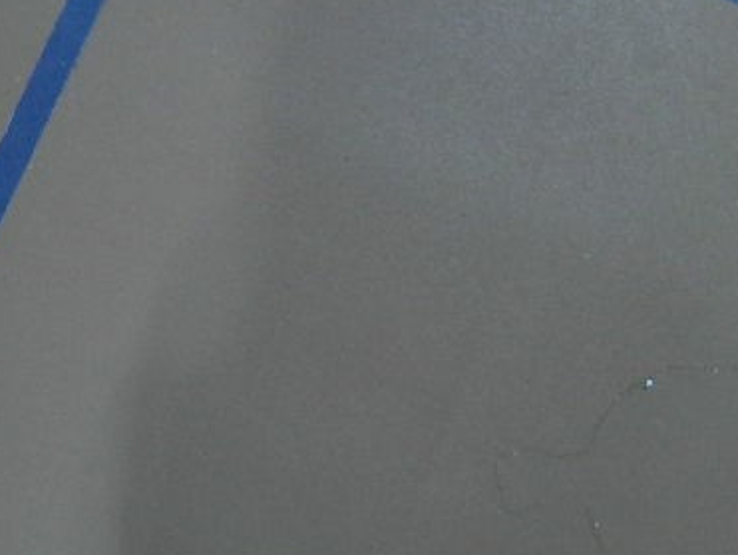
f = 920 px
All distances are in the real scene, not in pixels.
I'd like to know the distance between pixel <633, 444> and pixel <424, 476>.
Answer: 5.5 cm
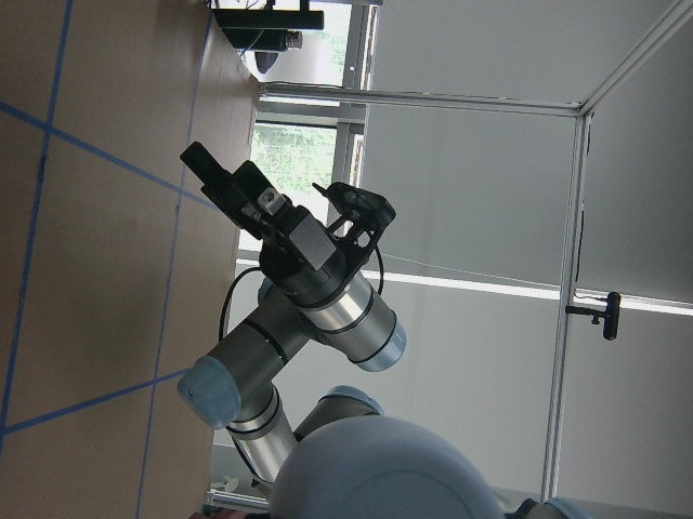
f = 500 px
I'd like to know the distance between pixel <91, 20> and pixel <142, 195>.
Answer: 29.6 cm
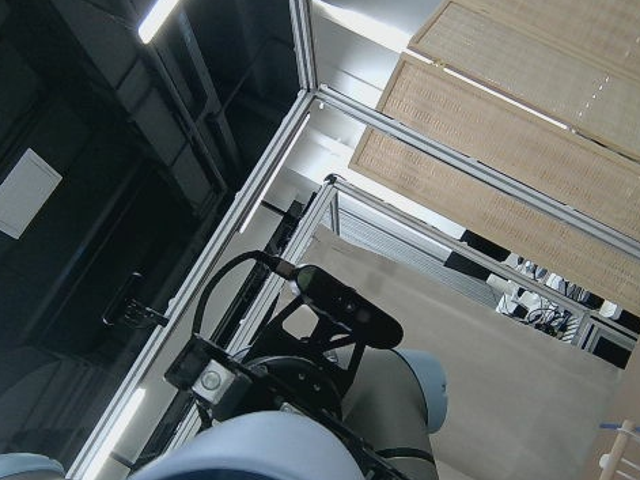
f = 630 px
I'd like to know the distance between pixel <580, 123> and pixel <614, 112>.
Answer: 11.1 cm
